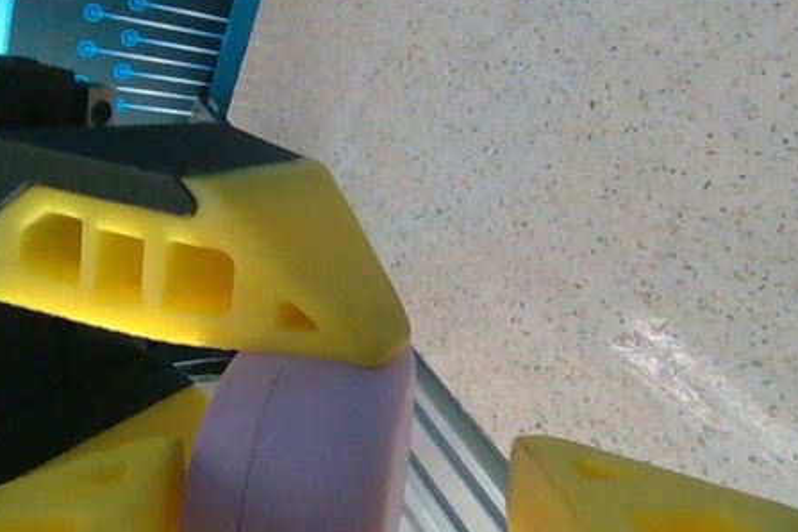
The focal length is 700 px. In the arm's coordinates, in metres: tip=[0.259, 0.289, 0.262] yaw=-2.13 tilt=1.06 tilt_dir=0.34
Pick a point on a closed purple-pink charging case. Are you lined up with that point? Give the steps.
Closed purple-pink charging case: pixel (299, 491)
Going straight down, the gripper lands at: (346, 470)
Error right in the picture ~ 0.003 m
Error up in the picture ~ -0.001 m
Picture right, in the arm's axes = (cos(yaw), sin(yaw)) = (cos(-2.13), sin(-2.13)) = (-0.531, -0.848)
Picture up, in the arm's axes = (-sin(yaw), cos(yaw)) = (0.848, -0.531)
Move = error right * picture right + error up * picture up = 0.003 * (-0.531, -0.848) + (-0.001) * (0.848, -0.531) = (-0.002, -0.002) m
Target = tip + move = (0.259, 0.289) + (-0.002, -0.002) = (0.257, 0.287) m
Length of the move = sqrt((-0.002)**2 + (-0.002)**2) = 0.003 m
Lined up (within 0.02 m)? 0.003 < 0.02, so yes
